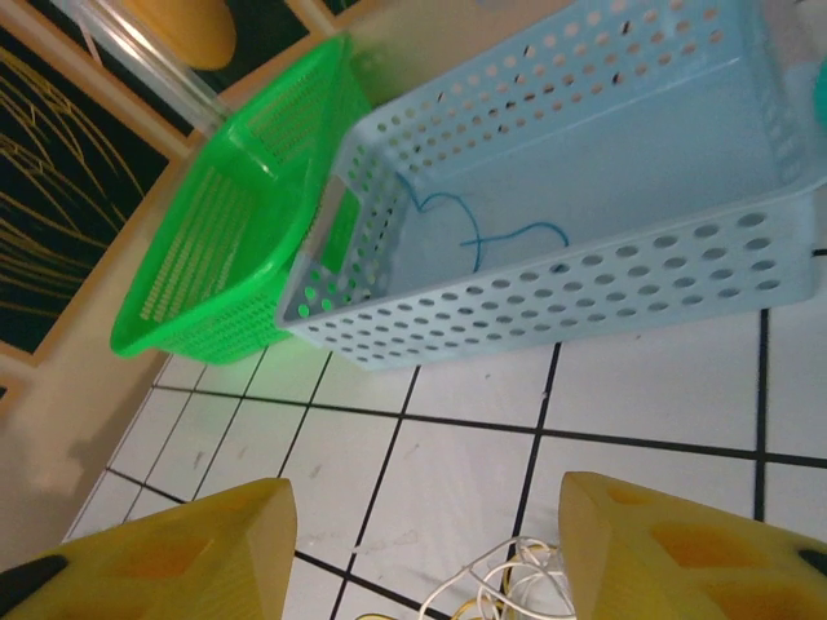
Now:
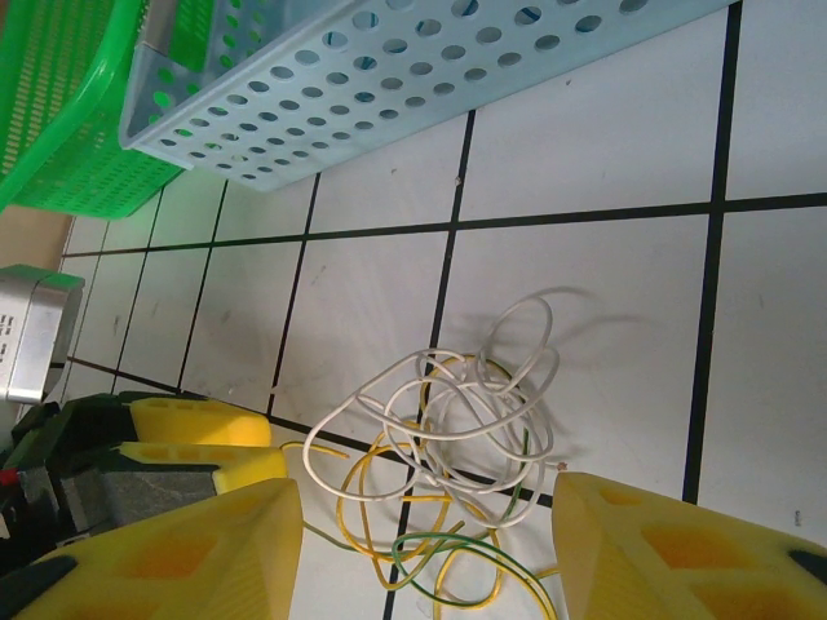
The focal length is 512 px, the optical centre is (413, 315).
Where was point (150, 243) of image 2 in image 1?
[246, 392]
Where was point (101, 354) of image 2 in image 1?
[176, 485]
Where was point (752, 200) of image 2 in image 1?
[787, 456]
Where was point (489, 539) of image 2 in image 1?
out of view
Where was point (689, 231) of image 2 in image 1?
[738, 472]
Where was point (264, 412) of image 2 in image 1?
[343, 569]
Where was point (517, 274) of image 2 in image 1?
hidden
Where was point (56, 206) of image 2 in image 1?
[179, 350]
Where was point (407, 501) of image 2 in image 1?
out of view
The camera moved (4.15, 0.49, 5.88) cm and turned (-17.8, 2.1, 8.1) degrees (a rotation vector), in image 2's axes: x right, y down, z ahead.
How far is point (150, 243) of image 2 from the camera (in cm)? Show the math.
In image 1: (246, 392)
Lens distortion: small
With the camera's turn undone = (246, 392) rotated by (17.8, -2.1, -8.1) degrees = (227, 257)
Disparity in x = 227 − 150 = 77 px
Pixels from centre = 227 − 413 = -186 px
Depth = (focal length × move right − pixels from centre × move ahead) / disparity = (512 × 4.15 − (-186) × 5.88) / 77 = (2124.8 − (-1093.68)) / 77 = 3218.48 / 77 = 41.8 cm
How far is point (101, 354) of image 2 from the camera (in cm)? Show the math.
In image 1: (176, 485)
Lens distortion: small
With the camera's turn undone = (176, 485) rotated by (17.8, -2.1, -8.1) degrees = (182, 353)
Disparity in x = 182 − 101 = 81 px
Pixels from centre = 182 − 413 = -231 px
Depth = (focal length × move right − pixels from centre × move ahead) / disparity = (512 × 4.15 − (-231) × 5.88) / 81 = (2124.8 − (-1358.28)) / 81 = 3483.08 / 81 = 43.0 cm
